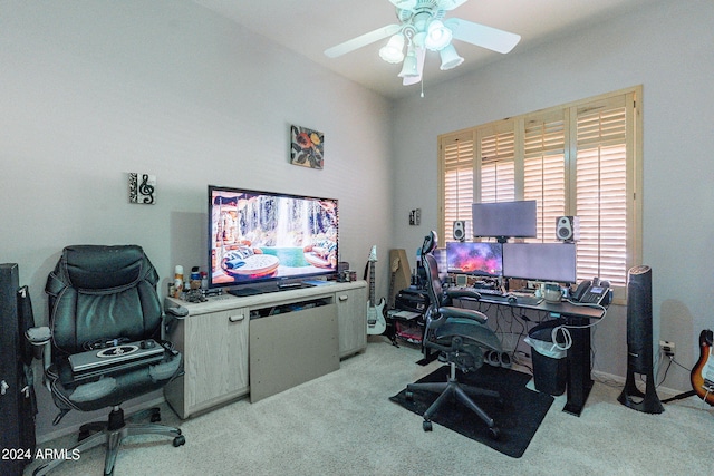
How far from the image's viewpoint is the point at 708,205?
7.47ft

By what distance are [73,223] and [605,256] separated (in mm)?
3930

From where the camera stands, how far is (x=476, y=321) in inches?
80.4

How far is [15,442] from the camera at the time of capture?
4.69ft

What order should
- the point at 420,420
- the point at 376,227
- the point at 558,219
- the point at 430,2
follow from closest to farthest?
1. the point at 430,2
2. the point at 420,420
3. the point at 558,219
4. the point at 376,227

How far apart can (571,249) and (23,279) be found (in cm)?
377

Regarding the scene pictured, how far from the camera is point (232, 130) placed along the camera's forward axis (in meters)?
2.69

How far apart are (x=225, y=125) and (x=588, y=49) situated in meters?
3.17

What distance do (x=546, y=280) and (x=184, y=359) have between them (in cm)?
285

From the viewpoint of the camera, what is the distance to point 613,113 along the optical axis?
8.70 feet

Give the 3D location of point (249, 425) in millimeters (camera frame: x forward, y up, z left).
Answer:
(2029, -1197, 688)

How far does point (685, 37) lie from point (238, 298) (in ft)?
12.5

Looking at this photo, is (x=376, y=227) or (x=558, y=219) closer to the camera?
(x=558, y=219)

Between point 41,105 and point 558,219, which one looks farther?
point 558,219

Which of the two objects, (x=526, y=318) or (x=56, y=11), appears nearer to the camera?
(x=56, y=11)

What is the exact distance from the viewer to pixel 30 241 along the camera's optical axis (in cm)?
184

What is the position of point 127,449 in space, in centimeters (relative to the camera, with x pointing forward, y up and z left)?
(178, -119, 129)

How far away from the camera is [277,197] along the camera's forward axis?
2684 mm

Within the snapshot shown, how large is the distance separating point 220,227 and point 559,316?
2530 mm

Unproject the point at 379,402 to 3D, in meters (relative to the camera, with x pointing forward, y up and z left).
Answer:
(2.29, -1.19, -0.17)

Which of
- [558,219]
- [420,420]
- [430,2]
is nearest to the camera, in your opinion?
[430,2]

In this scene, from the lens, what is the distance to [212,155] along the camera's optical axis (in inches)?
101

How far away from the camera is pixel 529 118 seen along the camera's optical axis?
122 inches
